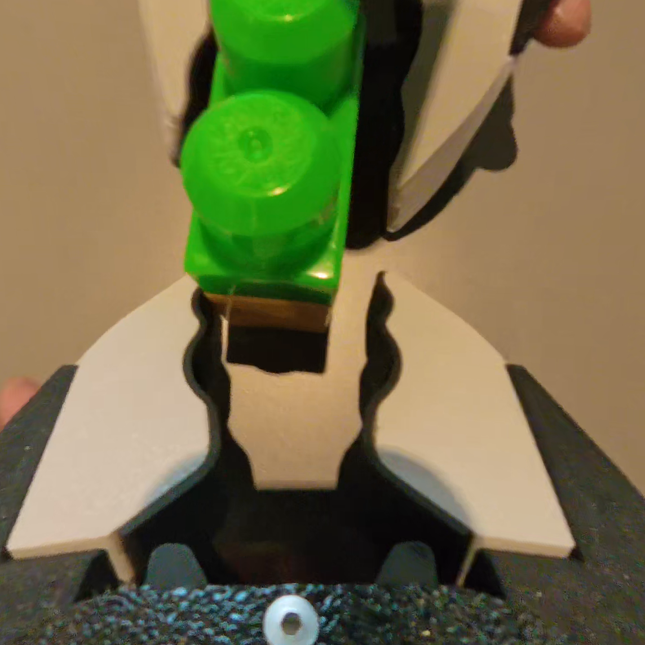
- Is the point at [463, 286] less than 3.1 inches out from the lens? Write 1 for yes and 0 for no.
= 0
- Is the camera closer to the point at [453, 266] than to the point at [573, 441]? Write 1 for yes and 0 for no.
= 0
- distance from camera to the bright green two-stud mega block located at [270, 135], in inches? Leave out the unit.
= 2.8
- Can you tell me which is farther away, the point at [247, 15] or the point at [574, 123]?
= point at [574, 123]
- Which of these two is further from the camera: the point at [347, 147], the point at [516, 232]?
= point at [516, 232]
